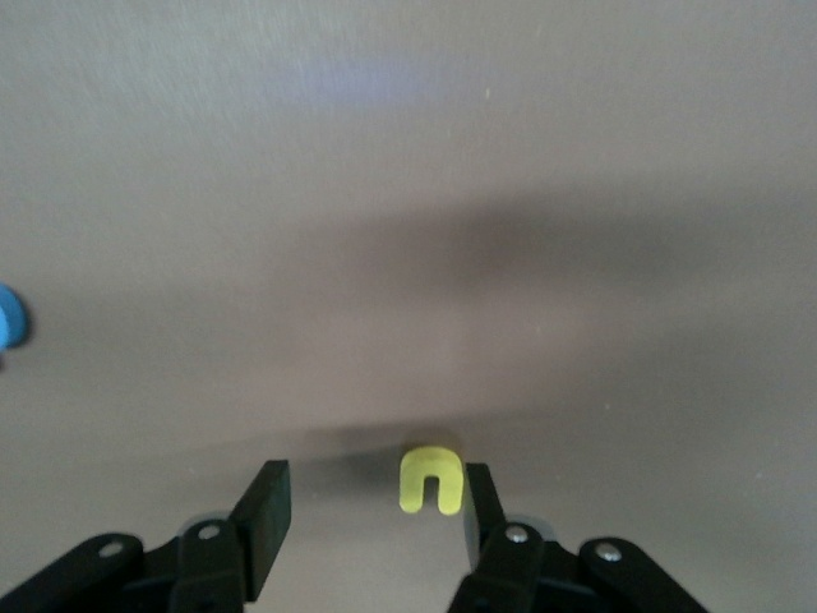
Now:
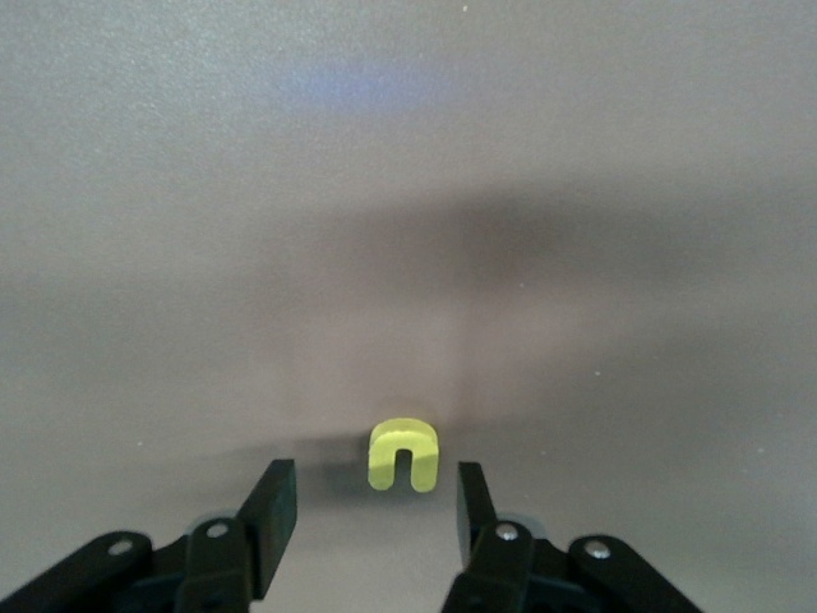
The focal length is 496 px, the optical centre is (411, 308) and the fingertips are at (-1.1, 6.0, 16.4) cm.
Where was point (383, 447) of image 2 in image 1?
[413, 475]
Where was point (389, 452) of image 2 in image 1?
[419, 479]
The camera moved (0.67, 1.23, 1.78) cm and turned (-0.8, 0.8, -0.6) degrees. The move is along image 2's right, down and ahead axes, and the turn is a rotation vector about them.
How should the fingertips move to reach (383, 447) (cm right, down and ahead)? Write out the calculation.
Match in image 1: (413, 475)
Lens distortion: small
Without the rotation = (413, 475) rotated by (0.8, -0.8, 0.6) degrees = (404, 467)
Disparity in x = 404 − 383 = 21 px
Pixels from centre = 404 − 411 = -7 px
Depth = (focal length × move right − pixels from centre × move ahead) ÷ disparity = (496 × 0.67 − (-7) × 1.78) ÷ 21 = (332.32 − (-12.46)) ÷ 21 = 344.78 ÷ 21 = 16.4 cm
Right of the camera = (x − centre x) × depth ÷ focal length = (383 − 411) × 16.4 ÷ 496 = -0.9 cm
Down from the camera = (y − centre y) × depth ÷ focal length = (447 − 308) × 16.4 ÷ 496 = 4.6 cm
Offset = (right, down, depth) − fingertips = (-0.9, 4.6, 16.4) − (-1.1, 6.0, 16.4) = (0.2, -1.4, 0.0) cm
Between the fingers? maybe
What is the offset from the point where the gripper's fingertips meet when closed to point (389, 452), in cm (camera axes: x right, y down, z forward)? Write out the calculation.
Match in image 1: (419, 479)
Lens distortion: small
Without the rotation = (419, 479) rotated by (0.8, -0.8, 0.6) degrees = (410, 471)
Disparity in x = 410 − 389 = 21 px
Pixels from centre = 410 − 411 = -1 px
Depth = (focal length × move right − pixels from centre × move ahead) ÷ disparity = (496 × 0.67 − (-1) × 1.78) ÷ 21 = (332.32 − (-1.78)) ÷ 21 = 334.1 ÷ 21 = 15.9 cm
Right of the camera = (x − centre x) × depth ÷ focal length = (389 − 411) × 15.9 ÷ 496 = -0.7 cm
Down from the camera = (y − centre y) × depth ÷ focal length = (452 − 308) × 15.9 ÷ 496 = 4.6 cm
Offset = (right, down, depth) − fingertips = (-0.7, 4.6, 15.9) − (-1.1, 6.0, 16.4) = (0.4, -1.4, -0.5) cm
Between the fingers? maybe
